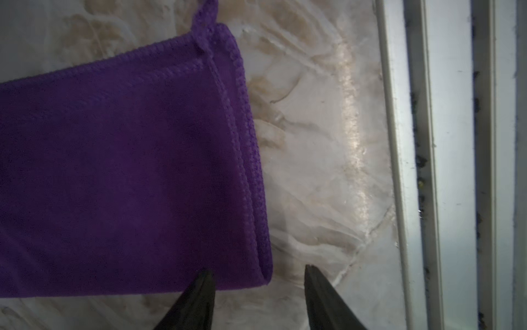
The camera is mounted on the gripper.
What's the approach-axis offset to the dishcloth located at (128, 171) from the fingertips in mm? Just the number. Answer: 39
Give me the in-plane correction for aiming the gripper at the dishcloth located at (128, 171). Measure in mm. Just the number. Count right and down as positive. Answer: [-81, -36]
